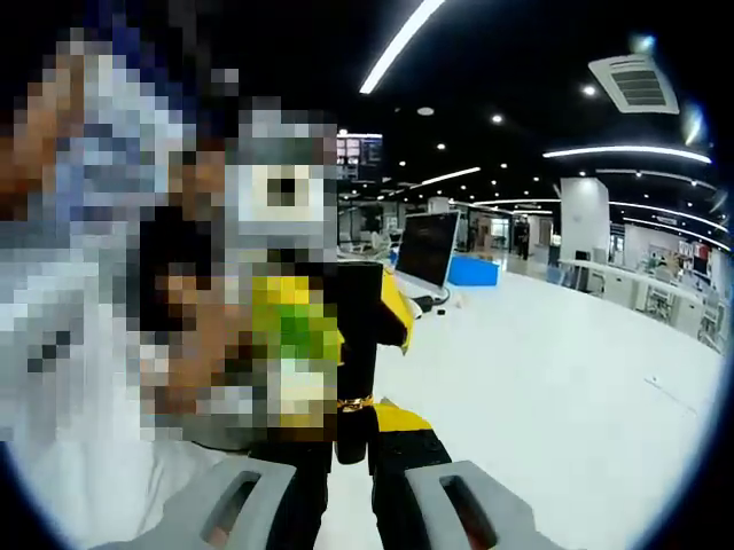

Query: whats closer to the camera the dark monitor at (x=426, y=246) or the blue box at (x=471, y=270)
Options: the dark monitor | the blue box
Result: the dark monitor
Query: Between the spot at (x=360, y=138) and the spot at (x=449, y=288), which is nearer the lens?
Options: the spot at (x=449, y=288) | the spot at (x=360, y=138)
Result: the spot at (x=449, y=288)
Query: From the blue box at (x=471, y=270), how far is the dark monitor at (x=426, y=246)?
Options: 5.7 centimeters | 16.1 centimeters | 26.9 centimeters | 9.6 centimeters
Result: 26.9 centimeters
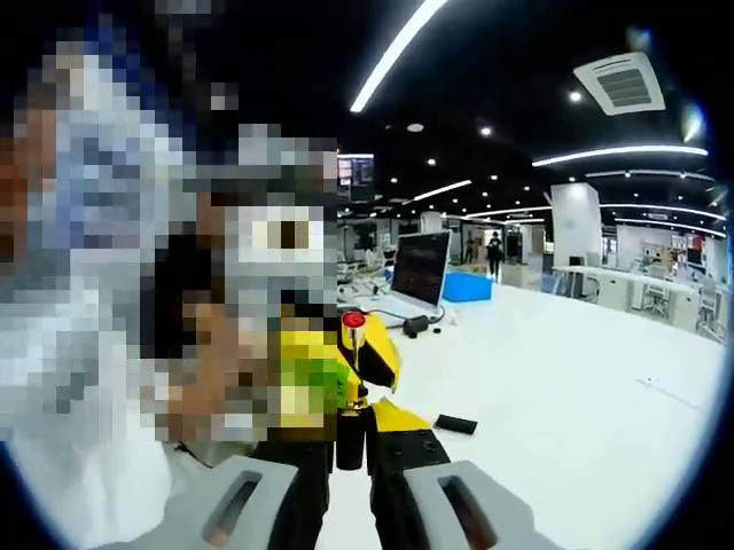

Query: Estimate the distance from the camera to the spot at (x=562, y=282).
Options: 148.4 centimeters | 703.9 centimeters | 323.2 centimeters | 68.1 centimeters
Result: 323.2 centimeters
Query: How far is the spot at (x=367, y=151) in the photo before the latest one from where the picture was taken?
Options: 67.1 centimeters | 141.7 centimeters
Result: 141.7 centimeters
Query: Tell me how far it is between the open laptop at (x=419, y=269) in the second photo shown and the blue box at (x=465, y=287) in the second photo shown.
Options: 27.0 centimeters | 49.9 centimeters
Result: 27.0 centimeters
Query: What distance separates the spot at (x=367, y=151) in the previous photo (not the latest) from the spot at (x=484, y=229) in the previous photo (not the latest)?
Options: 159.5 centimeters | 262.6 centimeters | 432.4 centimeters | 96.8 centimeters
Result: 432.4 centimeters
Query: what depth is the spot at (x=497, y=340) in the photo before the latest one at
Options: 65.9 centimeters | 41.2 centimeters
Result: 41.2 centimeters
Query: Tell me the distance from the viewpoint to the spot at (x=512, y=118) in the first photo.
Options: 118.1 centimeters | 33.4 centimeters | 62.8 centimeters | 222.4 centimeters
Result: 222.4 centimeters
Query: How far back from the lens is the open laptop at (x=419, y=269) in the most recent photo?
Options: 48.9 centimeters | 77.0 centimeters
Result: 77.0 centimeters
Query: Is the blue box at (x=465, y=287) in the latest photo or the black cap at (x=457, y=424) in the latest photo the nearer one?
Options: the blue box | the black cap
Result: the black cap
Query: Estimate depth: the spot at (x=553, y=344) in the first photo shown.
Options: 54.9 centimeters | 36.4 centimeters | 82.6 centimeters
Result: 36.4 centimeters
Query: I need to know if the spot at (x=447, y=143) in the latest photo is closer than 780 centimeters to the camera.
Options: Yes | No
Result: Yes
